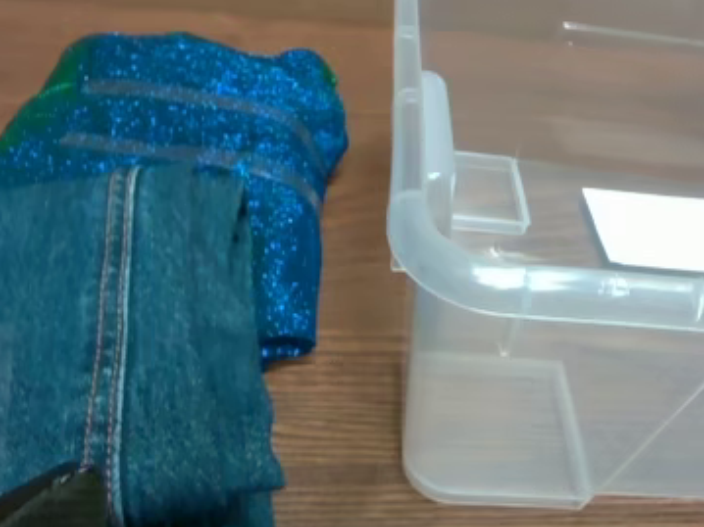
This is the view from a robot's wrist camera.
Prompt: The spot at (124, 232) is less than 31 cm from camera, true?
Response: yep

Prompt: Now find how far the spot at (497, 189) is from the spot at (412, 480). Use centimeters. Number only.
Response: 21.1

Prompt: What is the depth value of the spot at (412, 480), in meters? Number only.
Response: 0.247

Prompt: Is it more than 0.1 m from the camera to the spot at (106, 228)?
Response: yep

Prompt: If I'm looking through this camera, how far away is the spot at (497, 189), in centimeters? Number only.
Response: 39.7

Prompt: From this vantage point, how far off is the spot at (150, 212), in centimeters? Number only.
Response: 24.9

